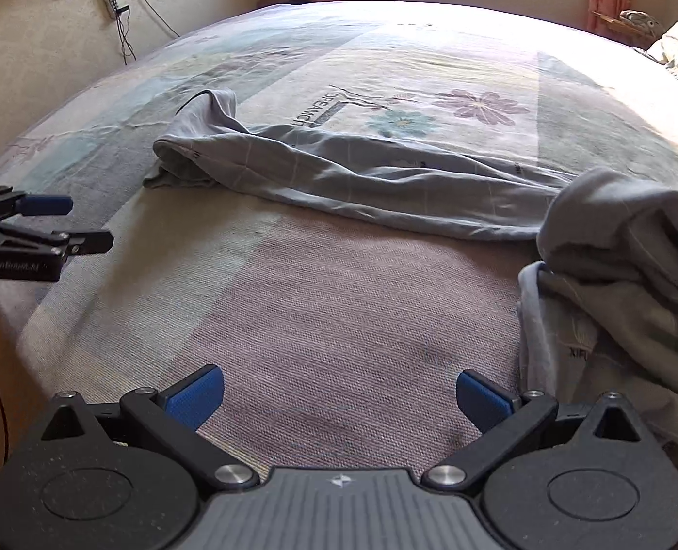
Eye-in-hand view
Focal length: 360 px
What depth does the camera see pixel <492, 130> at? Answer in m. The camera is 0.315 meters from pixel <492, 130>.
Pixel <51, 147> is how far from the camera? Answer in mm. Somewhere near 507 millimeters.
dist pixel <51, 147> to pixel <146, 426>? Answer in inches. Best guess: 29.1 inches.
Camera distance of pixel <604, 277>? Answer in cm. Around 14.6 centimeters.
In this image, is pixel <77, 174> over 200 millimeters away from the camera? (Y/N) Y
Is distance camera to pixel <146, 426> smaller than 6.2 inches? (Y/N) Y
